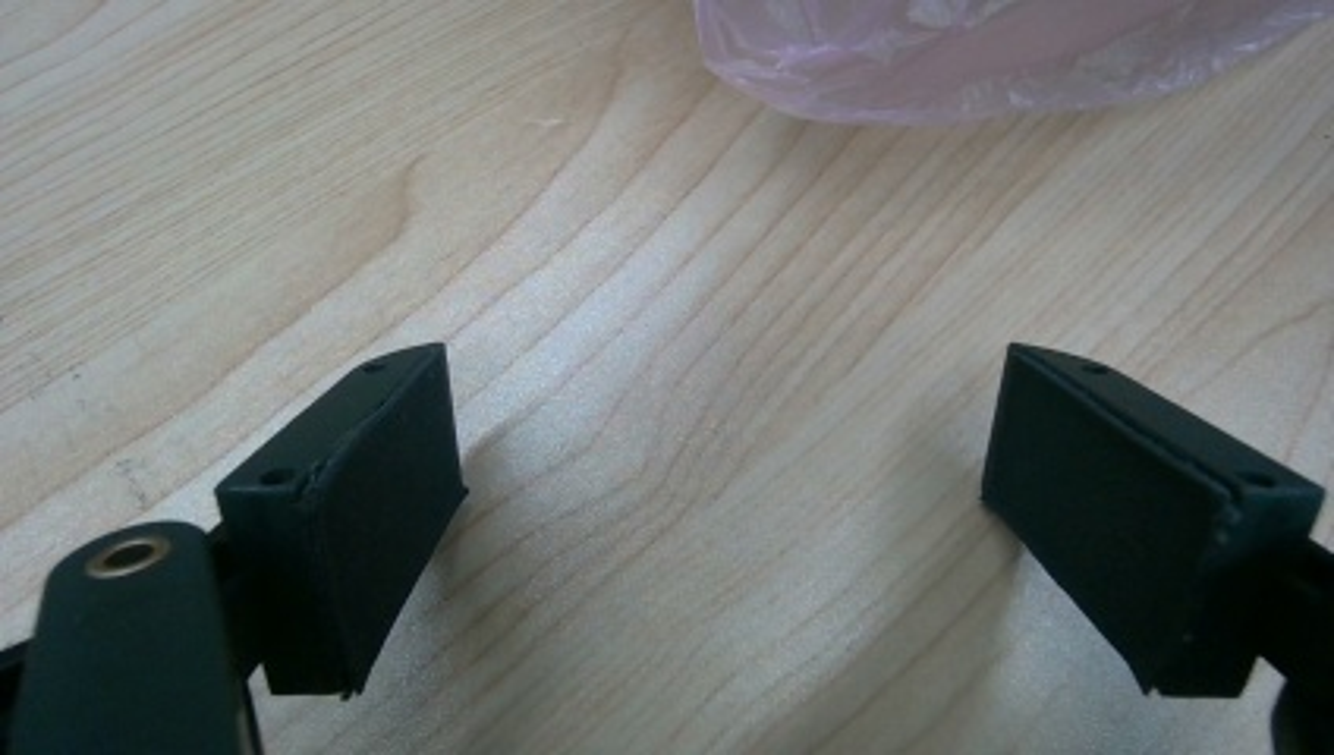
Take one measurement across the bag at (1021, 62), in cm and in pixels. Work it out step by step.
Real size ≈ 11.0 cm
Edge pixels: (706, 62), (1231, 62)
Apparent size = 1231 − 706 = 525 px
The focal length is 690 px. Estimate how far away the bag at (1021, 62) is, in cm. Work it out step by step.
Distance = focal length × real size ÷ apparent size = 690 × 11.0 ÷ 525 = 14.5 cm
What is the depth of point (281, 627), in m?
0.066
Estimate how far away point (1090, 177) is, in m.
0.128
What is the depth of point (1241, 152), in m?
0.131
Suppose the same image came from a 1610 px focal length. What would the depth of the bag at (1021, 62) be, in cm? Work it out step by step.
Distance = focal length × real size ÷ apparent size = 1610 × 11.0 ÷ 525 = 33.7 cm
